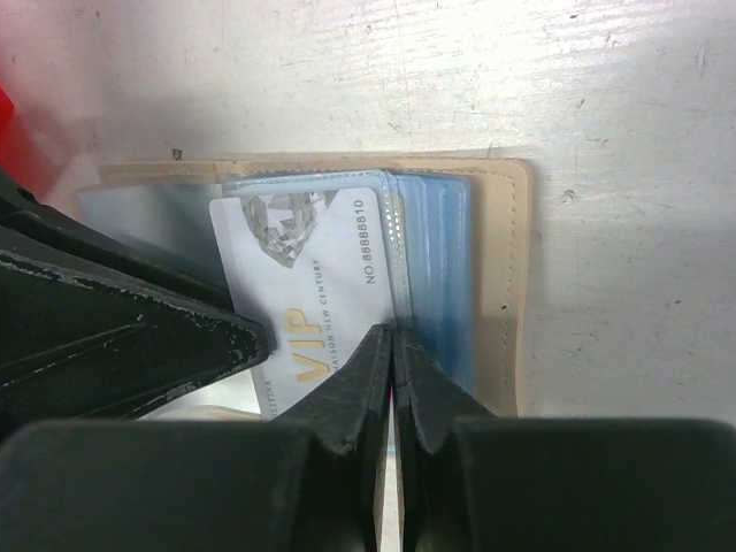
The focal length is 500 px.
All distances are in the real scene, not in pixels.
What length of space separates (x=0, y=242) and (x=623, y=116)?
15.2 centimetres

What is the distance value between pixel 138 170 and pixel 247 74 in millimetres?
65

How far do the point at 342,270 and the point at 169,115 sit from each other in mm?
85

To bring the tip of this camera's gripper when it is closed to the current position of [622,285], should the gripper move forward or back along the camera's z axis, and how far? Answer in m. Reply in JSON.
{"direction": "back", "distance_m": 0.028}

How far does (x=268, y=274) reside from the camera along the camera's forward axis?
15.6cm

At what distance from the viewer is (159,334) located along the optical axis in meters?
0.148

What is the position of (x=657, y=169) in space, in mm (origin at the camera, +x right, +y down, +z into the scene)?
(66, -24, 109)

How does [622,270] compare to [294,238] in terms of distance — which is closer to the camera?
[622,270]

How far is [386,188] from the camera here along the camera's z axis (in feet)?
0.437

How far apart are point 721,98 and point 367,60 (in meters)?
0.085

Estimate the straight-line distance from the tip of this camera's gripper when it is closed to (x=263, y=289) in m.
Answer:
0.043

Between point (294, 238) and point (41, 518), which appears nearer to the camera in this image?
point (41, 518)

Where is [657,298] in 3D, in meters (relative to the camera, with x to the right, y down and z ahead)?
(0.072, 0.006, 0.118)

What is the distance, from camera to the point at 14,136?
220 mm

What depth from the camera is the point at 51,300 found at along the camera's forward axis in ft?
0.443

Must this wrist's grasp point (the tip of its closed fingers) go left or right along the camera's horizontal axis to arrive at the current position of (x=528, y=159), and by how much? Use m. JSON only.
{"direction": "right", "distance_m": 0.033}

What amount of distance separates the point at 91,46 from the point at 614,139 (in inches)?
6.94

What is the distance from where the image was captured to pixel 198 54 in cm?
16.0

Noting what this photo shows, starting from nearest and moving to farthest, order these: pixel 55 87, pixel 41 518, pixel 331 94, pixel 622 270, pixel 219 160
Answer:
pixel 41 518, pixel 622 270, pixel 331 94, pixel 219 160, pixel 55 87

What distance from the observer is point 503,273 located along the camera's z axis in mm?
134

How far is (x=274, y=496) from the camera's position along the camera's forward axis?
1.22 inches

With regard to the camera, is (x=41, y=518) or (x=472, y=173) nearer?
(x=41, y=518)

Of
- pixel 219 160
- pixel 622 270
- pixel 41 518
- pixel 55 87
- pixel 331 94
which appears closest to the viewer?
pixel 41 518

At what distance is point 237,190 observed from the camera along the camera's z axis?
149mm

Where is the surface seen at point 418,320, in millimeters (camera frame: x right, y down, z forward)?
(15, 13, 143)

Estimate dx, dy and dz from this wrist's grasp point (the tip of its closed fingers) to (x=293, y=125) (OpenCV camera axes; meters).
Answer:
(-0.029, -0.063, 0.003)

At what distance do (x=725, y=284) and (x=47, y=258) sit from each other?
168 millimetres
